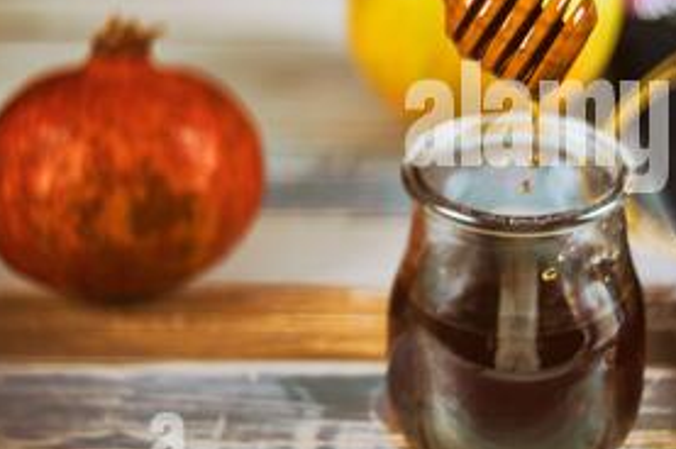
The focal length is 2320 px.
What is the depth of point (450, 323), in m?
0.565
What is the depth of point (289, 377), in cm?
59.4
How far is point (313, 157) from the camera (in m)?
0.667
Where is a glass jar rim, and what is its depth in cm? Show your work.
Pixel: (503, 125)
Edge pixels: (403, 169), (628, 172)
Size in pixels = √((628 − 403)² + (172 − 169)²) = 225 px
Actual size ≈ 5.7 cm
Distance = focal length × actual size / size in pixels = 2320 × 5.7 / 225 = 58.8 cm
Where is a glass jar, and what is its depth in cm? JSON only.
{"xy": [516, 301], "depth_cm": 56.2}
